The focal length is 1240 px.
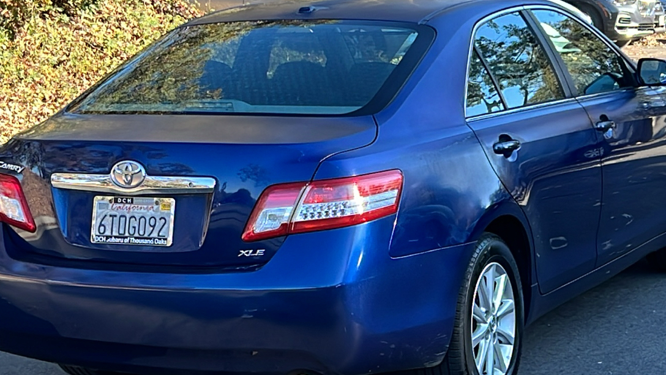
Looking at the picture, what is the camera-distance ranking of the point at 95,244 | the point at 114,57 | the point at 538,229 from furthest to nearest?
the point at 114,57, the point at 538,229, the point at 95,244

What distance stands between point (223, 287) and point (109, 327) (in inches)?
17.7

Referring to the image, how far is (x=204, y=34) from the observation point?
5.42 meters

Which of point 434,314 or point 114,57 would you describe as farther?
point 114,57

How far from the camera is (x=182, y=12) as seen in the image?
16.2 meters

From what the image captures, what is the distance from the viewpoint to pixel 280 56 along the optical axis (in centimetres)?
496

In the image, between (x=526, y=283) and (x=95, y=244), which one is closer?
(x=95, y=244)

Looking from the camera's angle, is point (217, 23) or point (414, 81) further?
point (217, 23)

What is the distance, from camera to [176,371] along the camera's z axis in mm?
4177

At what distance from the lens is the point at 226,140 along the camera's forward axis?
13.8 ft

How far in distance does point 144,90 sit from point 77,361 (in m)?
1.21

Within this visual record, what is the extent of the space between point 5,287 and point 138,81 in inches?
45.4

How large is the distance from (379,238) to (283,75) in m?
1.00

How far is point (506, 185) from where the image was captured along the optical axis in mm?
4796

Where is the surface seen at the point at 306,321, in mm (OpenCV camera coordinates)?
(-86, 433, 4003)

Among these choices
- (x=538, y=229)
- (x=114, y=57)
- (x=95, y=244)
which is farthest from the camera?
(x=114, y=57)

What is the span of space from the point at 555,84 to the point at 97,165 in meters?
2.29

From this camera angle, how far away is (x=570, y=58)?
231 inches

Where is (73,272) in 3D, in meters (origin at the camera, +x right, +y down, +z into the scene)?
(-0.88, 0.29, 4.22)

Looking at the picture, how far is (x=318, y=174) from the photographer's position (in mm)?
4059

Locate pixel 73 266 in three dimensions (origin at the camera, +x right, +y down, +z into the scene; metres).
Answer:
(-0.89, 0.27, 4.25)

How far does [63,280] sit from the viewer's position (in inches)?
166

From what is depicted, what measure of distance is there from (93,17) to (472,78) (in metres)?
10.2
